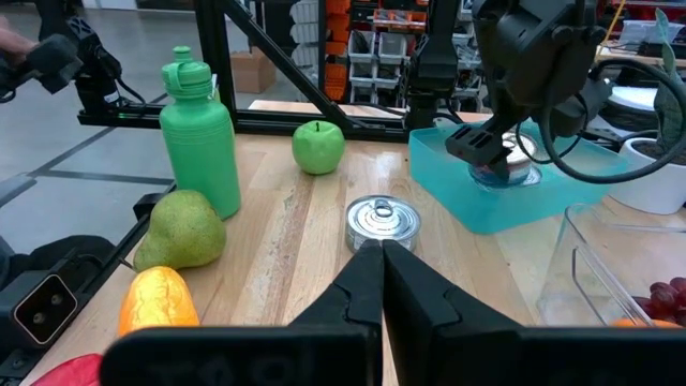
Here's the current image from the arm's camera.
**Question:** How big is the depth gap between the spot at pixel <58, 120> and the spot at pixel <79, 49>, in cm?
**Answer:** 216.2 cm.

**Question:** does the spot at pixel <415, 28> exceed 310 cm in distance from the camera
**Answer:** No.

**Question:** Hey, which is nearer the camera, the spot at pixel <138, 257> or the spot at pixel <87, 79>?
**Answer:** The spot at pixel <138, 257>.

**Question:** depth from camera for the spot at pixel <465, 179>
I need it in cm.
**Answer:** 41.1 cm.

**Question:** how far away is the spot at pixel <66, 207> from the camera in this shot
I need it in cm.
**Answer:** 180.4 cm.

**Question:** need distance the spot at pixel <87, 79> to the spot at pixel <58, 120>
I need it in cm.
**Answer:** 281.1 cm.

